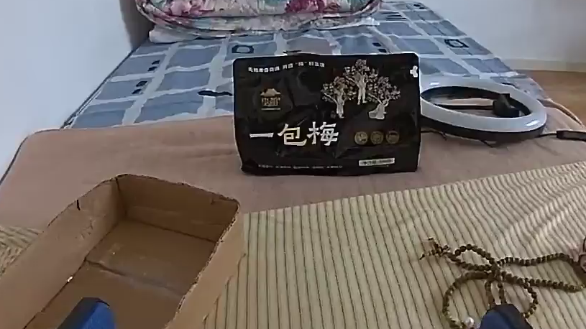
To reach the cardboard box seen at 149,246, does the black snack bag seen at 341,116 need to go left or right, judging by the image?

left

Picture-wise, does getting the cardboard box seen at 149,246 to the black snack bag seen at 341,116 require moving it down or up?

up

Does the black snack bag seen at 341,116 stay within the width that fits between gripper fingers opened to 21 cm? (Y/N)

Y

